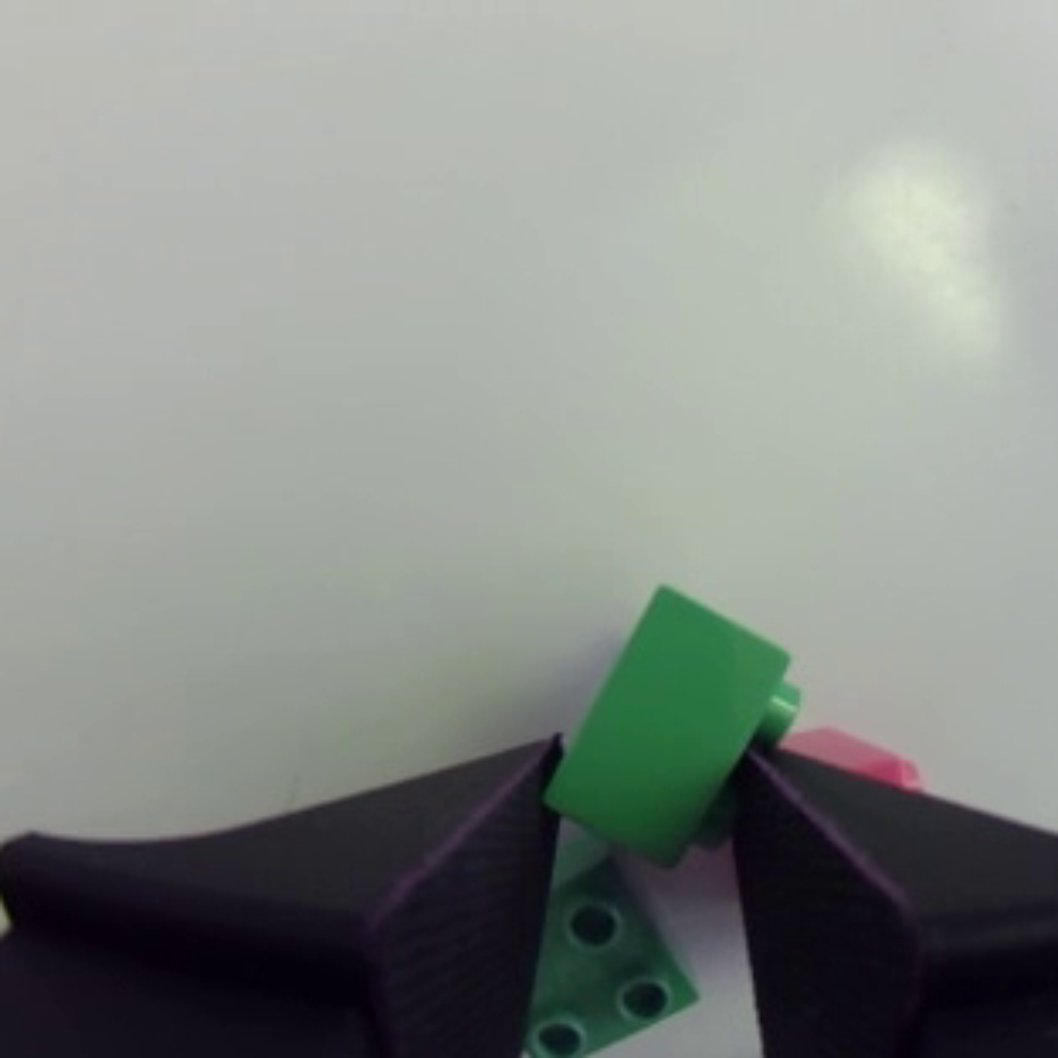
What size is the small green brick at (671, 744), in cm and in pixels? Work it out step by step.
Real span ≈ 3.1 cm
Opposite edges: (618, 838), (737, 629)
Span in pixels = √((737 − 618)² + (838 − 629)²) = 241 px
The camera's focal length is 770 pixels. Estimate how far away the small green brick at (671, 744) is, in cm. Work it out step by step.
Distance from the camera = focal length × real span ÷ span in pixels = 770 × 3.1 ÷ 241 = 9.9 cm
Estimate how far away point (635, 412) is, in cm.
13.7
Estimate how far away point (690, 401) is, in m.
0.14
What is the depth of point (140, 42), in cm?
13.4
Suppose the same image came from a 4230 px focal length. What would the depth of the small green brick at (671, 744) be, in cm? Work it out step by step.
Distance from the camera = focal length × real span ÷ span in pixels = 4230 × 3.1 ÷ 241 = 54.4 cm
